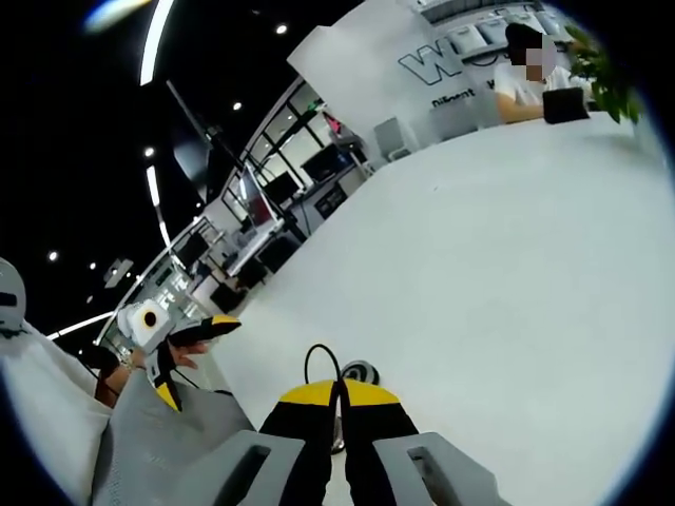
* **depth to the spot at column 340, row 308:** 35 cm.
* **depth of the spot at column 510, row 247:** 22 cm.
* **closest between the spot at column 186, row 226 and the spot at column 240, row 279:** The spot at column 240, row 279.
* **lens-to-spot at column 289, row 110 distance:** 300 cm.
* **which farther the spot at column 380, row 151 or the spot at column 172, row 253:** The spot at column 172, row 253.
